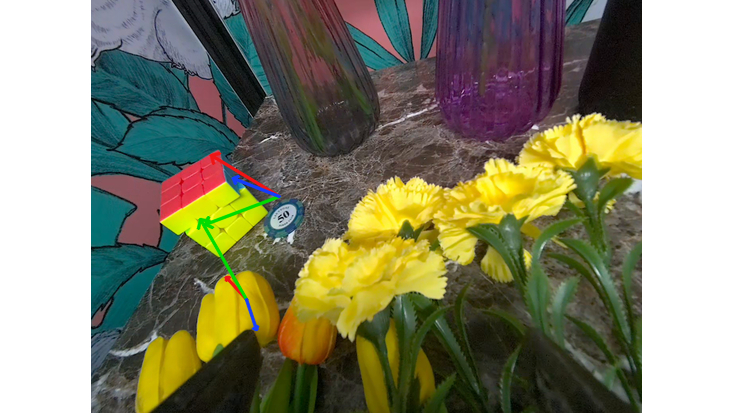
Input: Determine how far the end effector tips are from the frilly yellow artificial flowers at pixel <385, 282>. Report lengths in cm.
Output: 2.0
